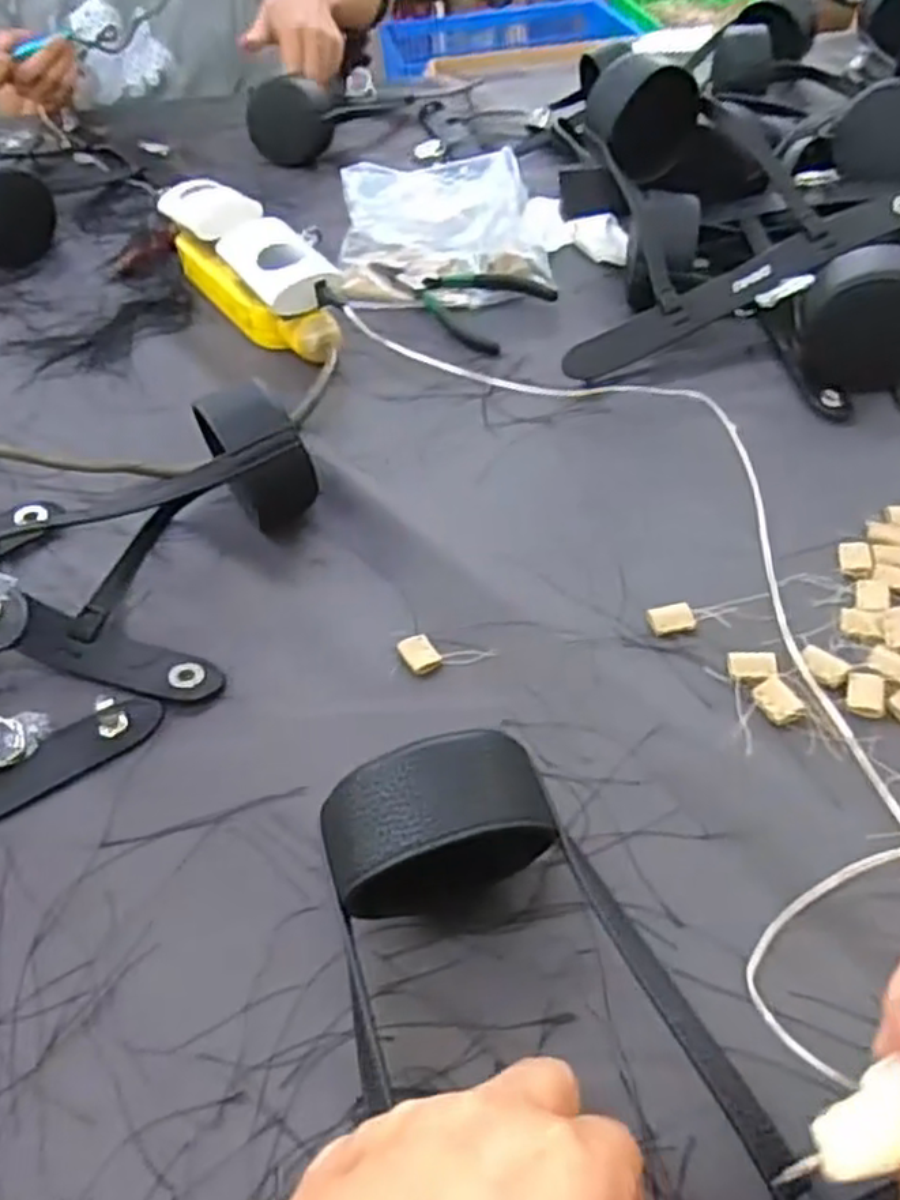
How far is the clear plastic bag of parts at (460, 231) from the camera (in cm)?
66.6
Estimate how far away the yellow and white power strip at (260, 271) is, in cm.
65.1
